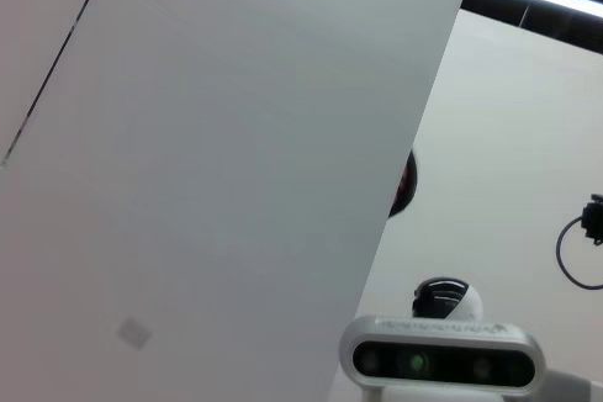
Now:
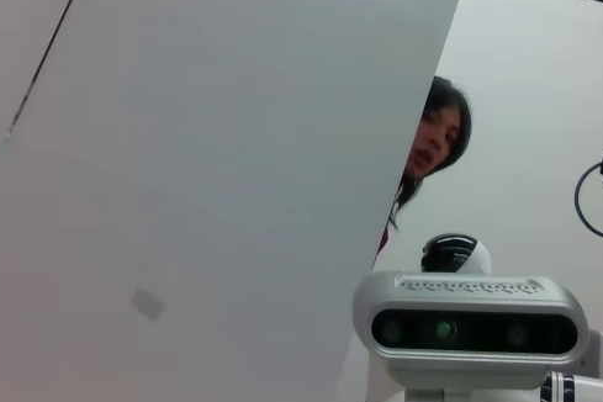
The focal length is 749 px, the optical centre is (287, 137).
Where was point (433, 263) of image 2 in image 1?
[424, 307]
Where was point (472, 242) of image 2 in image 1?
[464, 286]
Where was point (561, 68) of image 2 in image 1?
[554, 115]
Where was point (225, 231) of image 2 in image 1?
[213, 263]
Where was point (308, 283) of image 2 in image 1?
[294, 316]
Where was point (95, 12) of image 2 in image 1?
[94, 47]
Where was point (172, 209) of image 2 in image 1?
[161, 240]
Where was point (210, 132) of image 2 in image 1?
[202, 165]
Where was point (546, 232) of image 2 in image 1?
[539, 279]
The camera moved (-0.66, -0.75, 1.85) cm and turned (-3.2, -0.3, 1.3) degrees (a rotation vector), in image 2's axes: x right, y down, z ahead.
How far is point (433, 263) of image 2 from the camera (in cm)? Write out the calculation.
Match in image 1: (424, 307)
Lens distortion: small
Corrected for the turn = (424, 307) rotated by (3.2, 0.3, -1.3) degrees = (430, 261)
Disparity in x = 430 − 433 = -3 px, too small to triangulate
Estimated depth ≈ 209.2 cm
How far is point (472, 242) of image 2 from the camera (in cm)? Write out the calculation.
Match in image 1: (464, 286)
Lens distortion: small
Corrected for the turn = (464, 286) rotated by (3.2, 0.3, -1.3) degrees = (469, 239)
Disparity in x = 469 − 472 = -3 px, too small to triangulate
Estimated depth ≈ 207.8 cm
